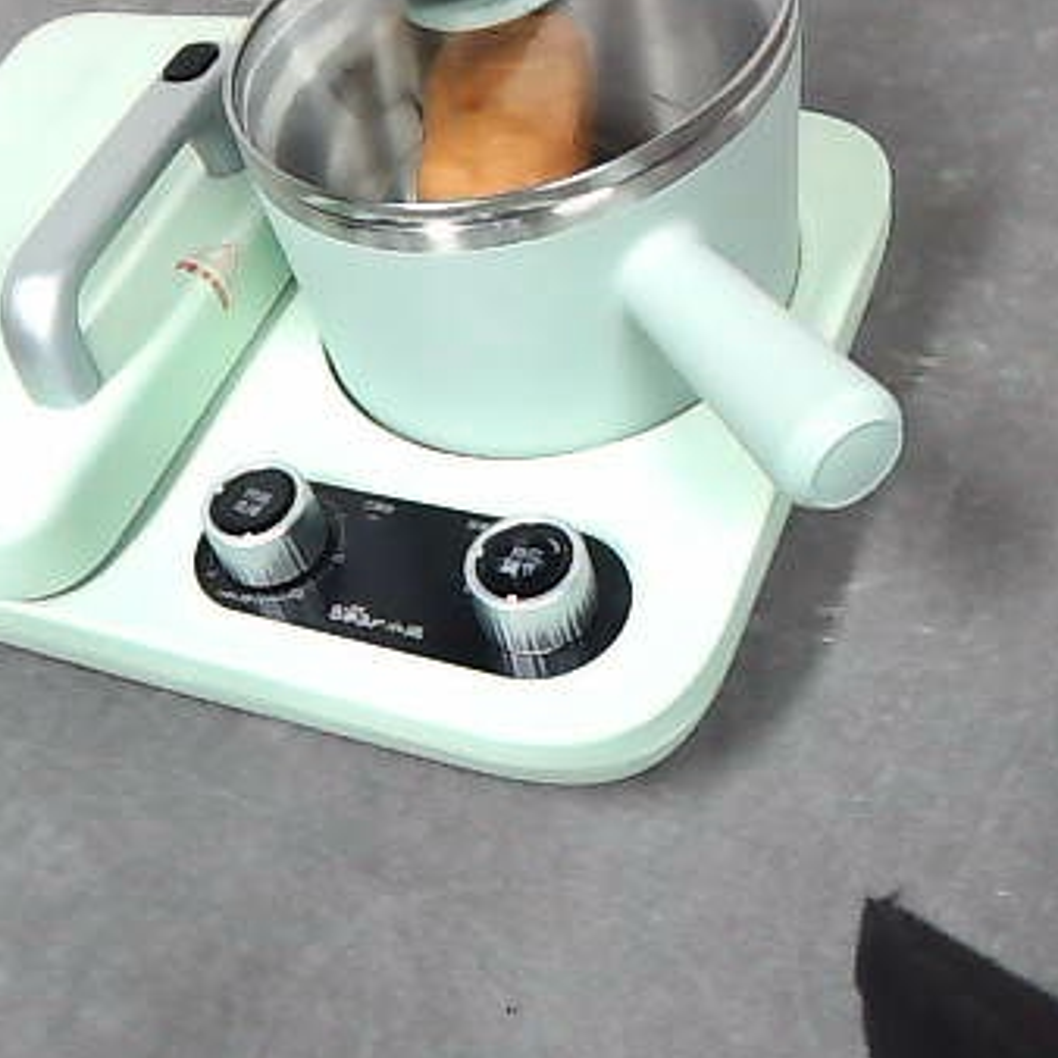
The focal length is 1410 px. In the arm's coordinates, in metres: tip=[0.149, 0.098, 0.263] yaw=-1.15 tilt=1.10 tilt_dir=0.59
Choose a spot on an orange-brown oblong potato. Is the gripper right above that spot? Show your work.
Orange-brown oblong potato: at (502, 98)
Spot straight below the gripper: below the picture
Offset right in the picture ≈ -0.003 m
Offset up in the picture ≈ 0.295 m
Picture right, in the arm's axes = (cos(yaw), sin(yaw)) = (cos(-1.15), sin(-1.15)) = (0.408, -0.913)
Picture up, in the arm's axes = (-sin(yaw), cos(yaw)) = (0.913, 0.408)
Move = offset right × picture right + offset up × picture up = -0.003 × (0.408, -0.913) + 0.295 × (0.913, 0.408) = (0.268, 0.123) m
New position = tip + move = (0.149, 0.098) + (0.268, 0.123) = (0.417, 0.221) m
Distance to move = √(0.268² + 0.123²) = 0.295 m
Lined up (within 0.02 m)? 0.295 ≥ 0.02, so no
